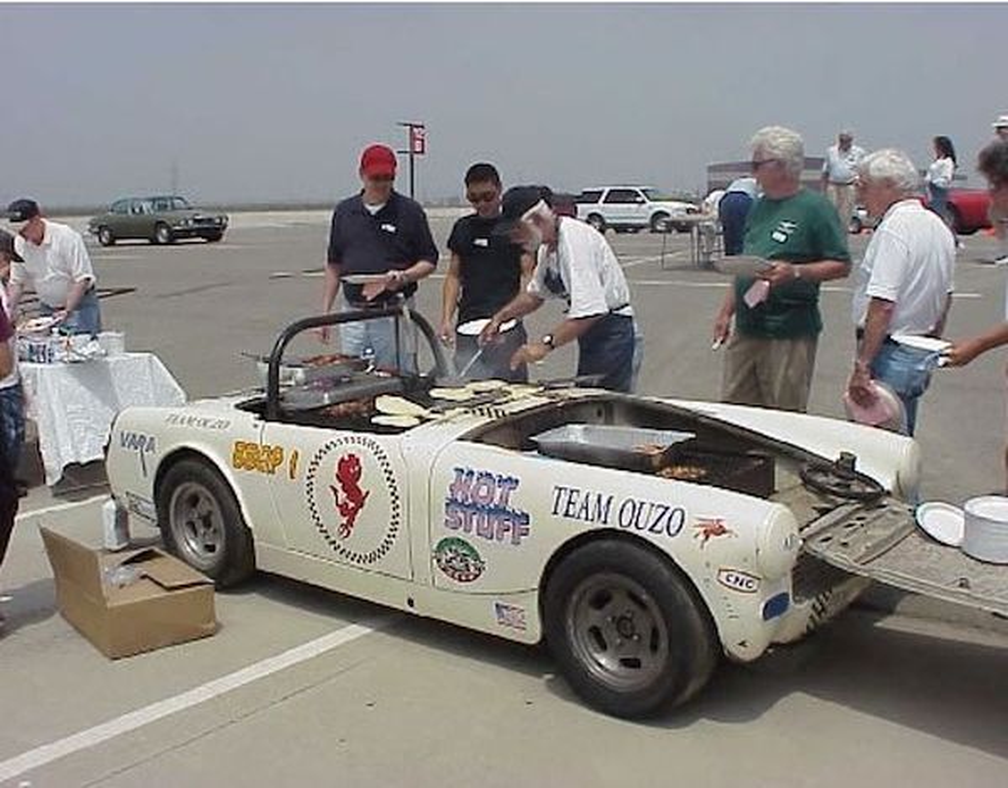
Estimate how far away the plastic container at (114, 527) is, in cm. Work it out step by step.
Opposite edges: (112, 498), (116, 551)
Actual size ≈ 24.5 cm
Size in the image = sqrt((116 - 112)^2 + (551 - 498)^2) = 53 px
Focal length ≈ 1100 px
Depth = focal length * actual size / size in the image = 1100 * 24.5 / 53 = 508.5 cm
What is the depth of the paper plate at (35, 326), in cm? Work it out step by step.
Opposite edges: (16, 325), (54, 325)
Actual size ≈ 24.1 cm
Size in the image = 54 - 16 = 38 px
Depth = focal length * actual size / size in the image = 1100 * 24.1 / 38 = 697.6 cm
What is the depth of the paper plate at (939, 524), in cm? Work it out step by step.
Opposite edges: (915, 520), (964, 520)
Actual size ≈ 15.5 cm
Size in the image = 964 - 915 = 49 px
Depth = focal length * actual size / size in the image = 1100 * 15.5 / 49 = 348.0 cm
